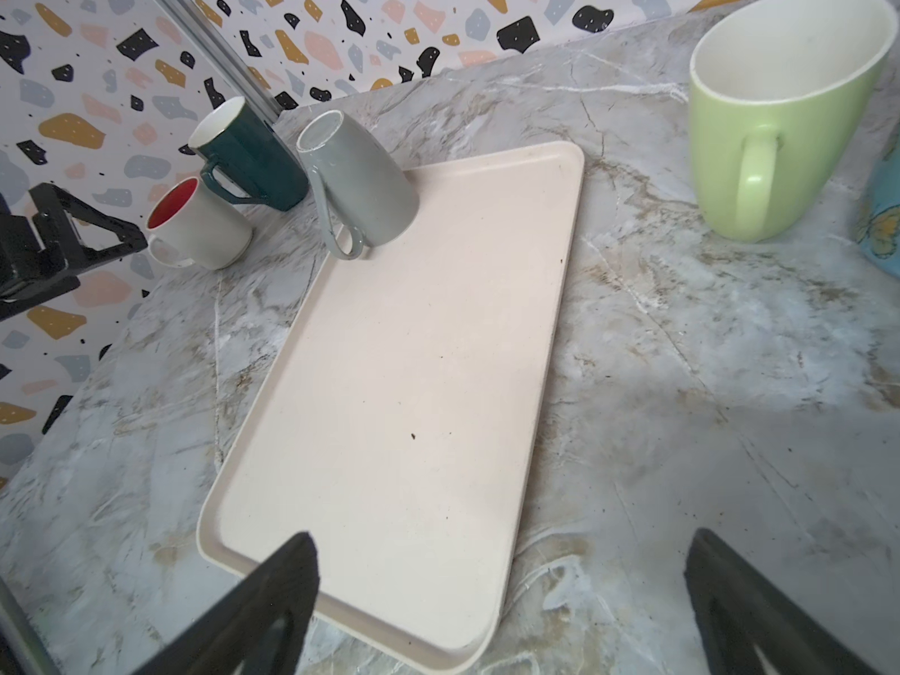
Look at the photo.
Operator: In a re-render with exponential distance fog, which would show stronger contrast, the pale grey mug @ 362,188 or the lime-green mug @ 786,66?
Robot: the lime-green mug
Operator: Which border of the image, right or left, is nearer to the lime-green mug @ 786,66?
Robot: right
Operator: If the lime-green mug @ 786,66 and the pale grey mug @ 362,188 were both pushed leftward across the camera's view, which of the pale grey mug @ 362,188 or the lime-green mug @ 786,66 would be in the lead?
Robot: the pale grey mug
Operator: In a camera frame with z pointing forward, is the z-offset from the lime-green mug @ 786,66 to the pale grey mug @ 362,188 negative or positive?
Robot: positive
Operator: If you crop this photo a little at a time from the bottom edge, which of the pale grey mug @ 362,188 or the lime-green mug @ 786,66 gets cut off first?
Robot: the pale grey mug
